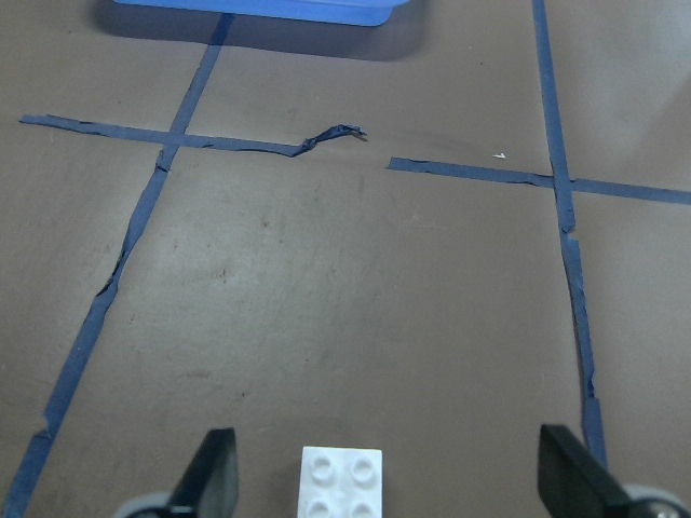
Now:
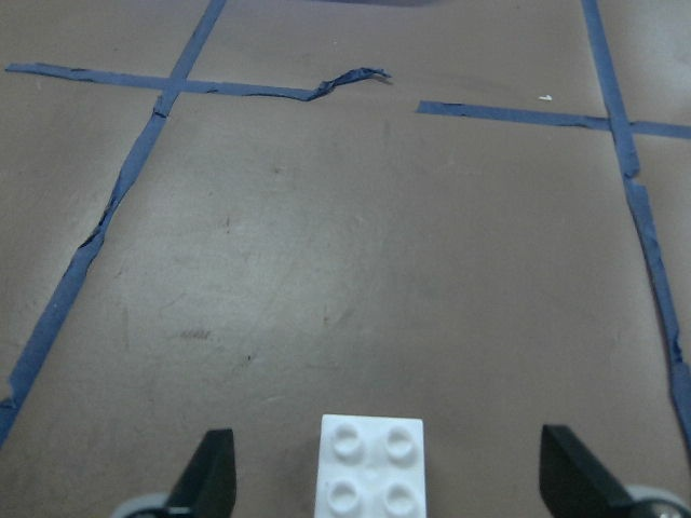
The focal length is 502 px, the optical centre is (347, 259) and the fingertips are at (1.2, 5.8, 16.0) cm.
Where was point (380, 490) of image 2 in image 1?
[347, 507]
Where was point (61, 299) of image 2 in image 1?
[83, 342]
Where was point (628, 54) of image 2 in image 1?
[575, 112]
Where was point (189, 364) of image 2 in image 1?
[194, 399]
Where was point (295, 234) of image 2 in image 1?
[281, 284]
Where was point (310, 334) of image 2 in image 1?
[294, 373]
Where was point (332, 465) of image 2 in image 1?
[310, 487]
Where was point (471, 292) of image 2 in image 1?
[427, 337]
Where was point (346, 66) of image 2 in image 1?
[326, 122]
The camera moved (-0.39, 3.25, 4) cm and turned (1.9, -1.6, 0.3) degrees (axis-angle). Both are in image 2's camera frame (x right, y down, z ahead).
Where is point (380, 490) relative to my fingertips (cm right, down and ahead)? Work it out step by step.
Match in image 1: (347, 507)
Lens distortion: small
Corrected for the turn = (347, 507) rotated by (-1.9, 1.6, -0.3) degrees = (363, 528)
Disparity in y = 528 − 490 = 38 px
Pixels from centre = 528 − 259 = 269 px
Depth = (focal length × move down − pixels from centre × move ahead) ÷ disparity = (502 × 3.25 − 269 × 4) ÷ 38 = (1631.5 − 1076) ÷ 38 = 555.5 ÷ 38 = 14.6 cm
Right of the camera = (x − centre x) × depth ÷ focal length = (380 − 347) × 14.6 ÷ 502 = 1.0 cm
Down from the camera = (y − centre y) × depth ÷ focal length = (490 − 259) × 14.6 ÷ 502 = 6.7 cm
From the fingertips = (right, down, depth) − fingertips = (1.0, 6.7, 14.6) − (1.2, 5.8, 16.0) = (-0.2, 0.9, -1.4) cm
Between the fingers? yes
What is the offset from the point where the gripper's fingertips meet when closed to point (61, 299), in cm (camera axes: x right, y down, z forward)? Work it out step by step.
Match in image 1: (83, 342)
Lens distortion: small
Corrected for the turn = (83, 342) rotated by (-1.9, 1.6, -0.3) degrees = (100, 359)
Disparity in y = 359 − 299 = 60 px
Pixels from centre = 359 − 259 = 100 px
Depth = (focal length × move down − pixels from centre × move ahead) ÷ disparity = (502 × 3.25 − 100 × 4) ÷ 60 = (1631.5 − 400) ÷ 60 = 1231.5 ÷ 60 = 20.5 cm
Right of the camera = (x − centre x) × depth ÷ focal length = (61 − 347) × 20.5 ÷ 502 = -11.7 cm
Down from the camera = (y − centre y) × depth ÷ focal length = (299 − 259) × 20.5 ÷ 502 = 1.6 cm
From the fingertips = (right, down, depth) − fingertips = (-11.7, 1.6, 20.5) − (1.2, 5.8, 16.0) = (-12.9, -4.2, 4.5) cm
Between the fingers? no
